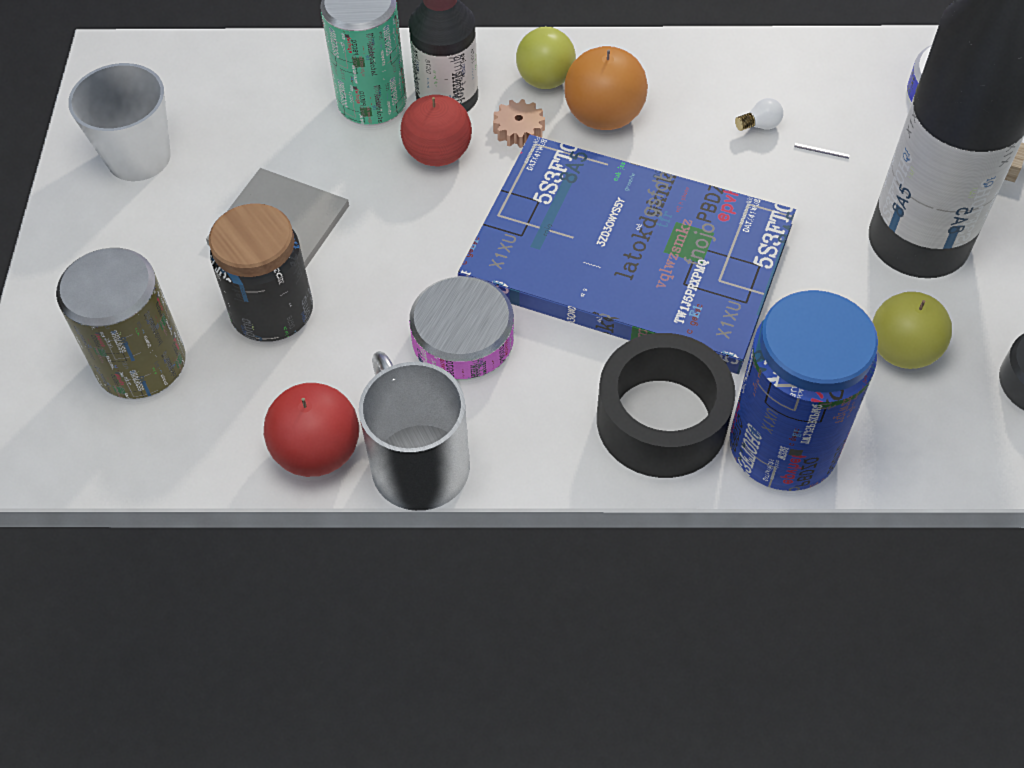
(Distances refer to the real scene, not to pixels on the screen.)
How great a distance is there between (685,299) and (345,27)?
0.373 meters

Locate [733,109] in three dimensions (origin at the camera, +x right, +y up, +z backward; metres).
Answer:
(0.208, 0.258, -1.199)

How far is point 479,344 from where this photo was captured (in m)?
1.013

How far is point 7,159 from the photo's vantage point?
215.6 centimetres

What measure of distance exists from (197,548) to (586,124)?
2.969ft

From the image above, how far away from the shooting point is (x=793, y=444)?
915mm

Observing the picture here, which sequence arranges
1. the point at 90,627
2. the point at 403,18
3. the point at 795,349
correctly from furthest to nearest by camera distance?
the point at 403,18
the point at 90,627
the point at 795,349

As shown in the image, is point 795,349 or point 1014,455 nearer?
point 795,349

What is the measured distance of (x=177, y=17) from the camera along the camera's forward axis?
2343mm

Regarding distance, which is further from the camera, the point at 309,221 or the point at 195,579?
the point at 195,579

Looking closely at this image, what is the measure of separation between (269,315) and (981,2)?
0.579 meters

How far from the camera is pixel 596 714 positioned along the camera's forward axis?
5.330ft

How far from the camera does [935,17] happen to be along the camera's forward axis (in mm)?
2320

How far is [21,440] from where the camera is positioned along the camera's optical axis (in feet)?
3.316

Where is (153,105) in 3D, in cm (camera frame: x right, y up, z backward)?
(-32.5, 25.2, -115.3)

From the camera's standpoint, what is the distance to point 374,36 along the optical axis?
110.2 cm

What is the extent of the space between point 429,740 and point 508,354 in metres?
0.745
